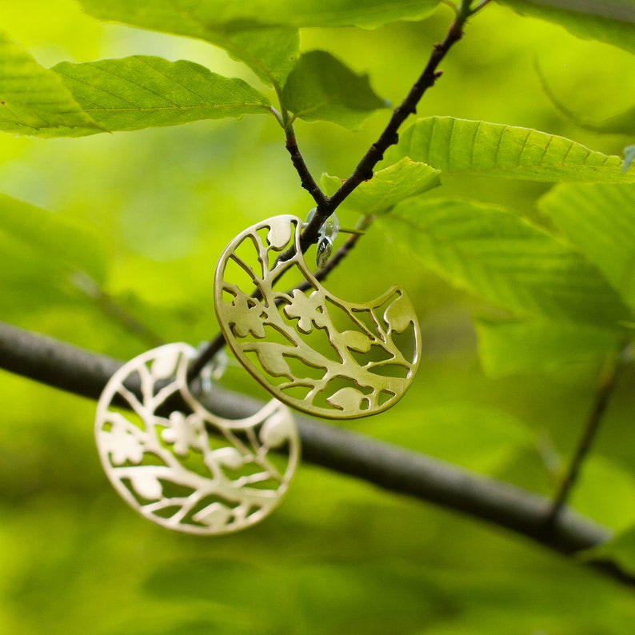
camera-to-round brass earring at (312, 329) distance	16.8 cm
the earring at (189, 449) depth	23.3 cm
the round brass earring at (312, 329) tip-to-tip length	3.6 cm
